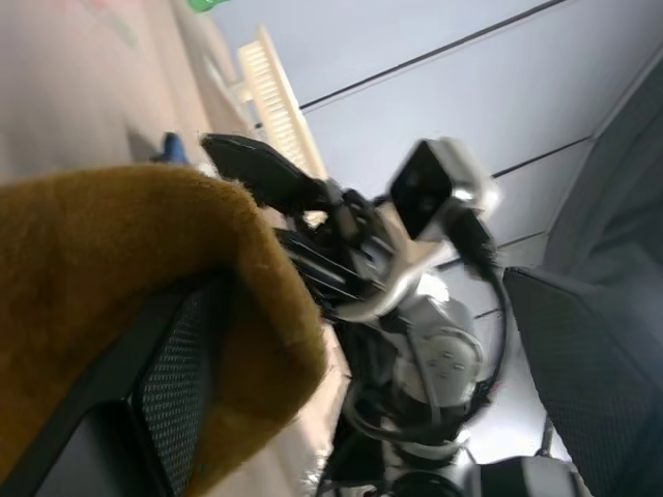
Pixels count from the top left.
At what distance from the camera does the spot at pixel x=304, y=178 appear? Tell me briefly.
Roughly 0.219 m from the viewpoint.
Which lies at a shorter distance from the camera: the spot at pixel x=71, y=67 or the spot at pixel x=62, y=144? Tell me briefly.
the spot at pixel x=62, y=144
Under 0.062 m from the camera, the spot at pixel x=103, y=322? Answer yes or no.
No.
